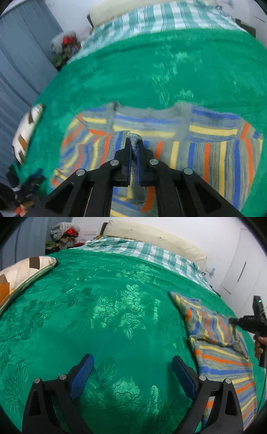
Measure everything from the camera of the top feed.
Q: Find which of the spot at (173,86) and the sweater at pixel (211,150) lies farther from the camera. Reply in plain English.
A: The spot at (173,86) is farther.
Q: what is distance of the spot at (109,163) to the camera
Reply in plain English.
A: Close to 7.8 centimetres.
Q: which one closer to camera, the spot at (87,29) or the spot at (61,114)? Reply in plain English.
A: The spot at (61,114).
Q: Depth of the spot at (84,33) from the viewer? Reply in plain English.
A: The spot at (84,33) sits about 151.9 centimetres away.
